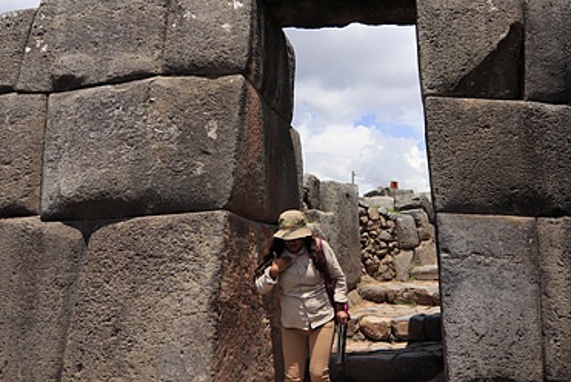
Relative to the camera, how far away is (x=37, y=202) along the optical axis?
4.37 metres

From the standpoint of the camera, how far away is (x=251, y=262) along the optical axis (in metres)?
4.34

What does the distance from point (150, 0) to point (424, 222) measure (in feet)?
24.5

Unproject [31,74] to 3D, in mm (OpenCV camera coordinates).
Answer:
(-1678, -778, 4492)

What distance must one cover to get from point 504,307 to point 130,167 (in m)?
2.39

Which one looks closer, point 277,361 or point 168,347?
point 168,347

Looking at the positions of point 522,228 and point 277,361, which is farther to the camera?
point 277,361

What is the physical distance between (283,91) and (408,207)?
6.83 metres

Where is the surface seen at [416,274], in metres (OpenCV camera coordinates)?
(2.02, 1.29, 10.03)

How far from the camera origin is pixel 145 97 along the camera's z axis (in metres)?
4.11

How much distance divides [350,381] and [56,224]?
2.43 meters

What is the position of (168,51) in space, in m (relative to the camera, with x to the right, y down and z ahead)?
(-0.74, -0.89, 4.20)

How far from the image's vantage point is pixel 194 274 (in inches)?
153

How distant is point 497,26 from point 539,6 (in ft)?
0.93

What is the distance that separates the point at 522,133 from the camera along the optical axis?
386cm

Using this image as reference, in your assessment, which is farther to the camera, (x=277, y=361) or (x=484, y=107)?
(x=277, y=361)

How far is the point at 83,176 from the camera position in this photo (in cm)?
417

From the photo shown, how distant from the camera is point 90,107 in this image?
4246mm

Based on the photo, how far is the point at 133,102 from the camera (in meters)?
4.14

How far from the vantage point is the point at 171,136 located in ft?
13.3

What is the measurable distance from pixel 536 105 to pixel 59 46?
10.2 feet
